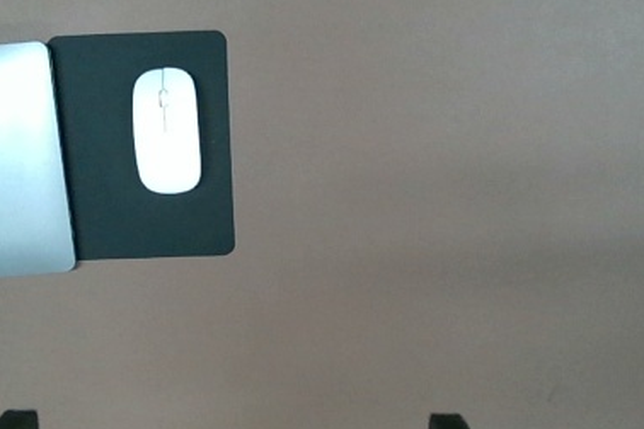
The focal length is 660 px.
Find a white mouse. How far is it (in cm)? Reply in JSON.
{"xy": [164, 96], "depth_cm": 59.9}
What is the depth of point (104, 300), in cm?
63.4
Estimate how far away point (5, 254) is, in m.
0.62
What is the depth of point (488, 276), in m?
0.64
